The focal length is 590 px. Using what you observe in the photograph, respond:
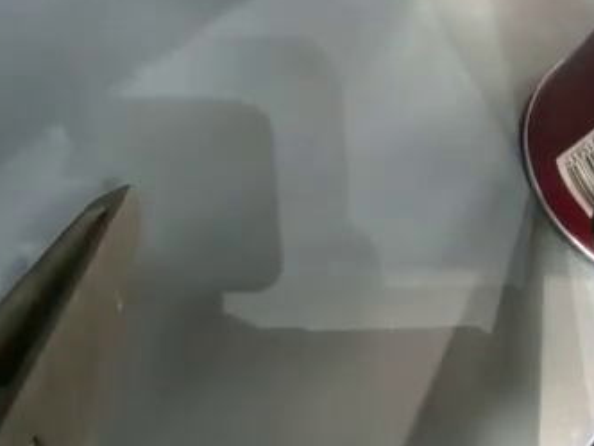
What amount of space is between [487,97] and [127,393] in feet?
0.36

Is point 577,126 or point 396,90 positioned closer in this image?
point 577,126

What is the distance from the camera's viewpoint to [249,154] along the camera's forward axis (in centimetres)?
13.8

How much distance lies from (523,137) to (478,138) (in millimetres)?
11

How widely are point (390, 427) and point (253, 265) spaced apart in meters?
0.04

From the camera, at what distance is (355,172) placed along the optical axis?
138 mm

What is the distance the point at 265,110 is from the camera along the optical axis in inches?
5.59

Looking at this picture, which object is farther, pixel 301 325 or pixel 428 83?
pixel 428 83

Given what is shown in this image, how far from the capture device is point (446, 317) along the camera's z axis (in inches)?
5.05

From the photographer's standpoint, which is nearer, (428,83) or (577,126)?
(577,126)

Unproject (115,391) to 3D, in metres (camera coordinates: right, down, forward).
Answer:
(-0.036, 0.034, 0.119)

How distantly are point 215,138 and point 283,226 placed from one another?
0.03 metres

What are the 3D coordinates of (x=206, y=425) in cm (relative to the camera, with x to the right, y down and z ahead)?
(-1.8, 4.1, 11.8)

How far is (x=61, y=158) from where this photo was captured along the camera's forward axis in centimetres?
13.4

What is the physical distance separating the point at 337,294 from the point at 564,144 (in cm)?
5.9

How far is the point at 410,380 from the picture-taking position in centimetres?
12.3

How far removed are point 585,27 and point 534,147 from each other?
0.153 feet

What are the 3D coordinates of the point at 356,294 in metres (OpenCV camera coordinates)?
(0.014, 0.016, 0.129)

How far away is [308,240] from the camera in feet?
0.43

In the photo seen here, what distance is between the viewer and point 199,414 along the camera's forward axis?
119 mm

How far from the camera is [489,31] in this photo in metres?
0.15
